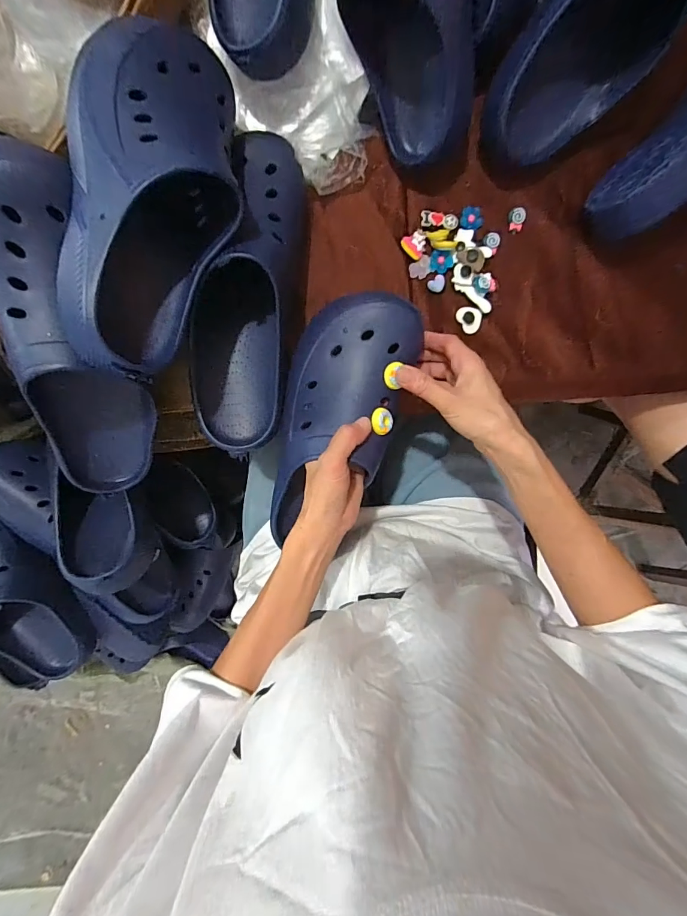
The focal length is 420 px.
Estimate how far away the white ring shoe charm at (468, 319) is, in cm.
44.8
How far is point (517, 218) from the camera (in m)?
0.441
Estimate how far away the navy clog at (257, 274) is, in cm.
38.9
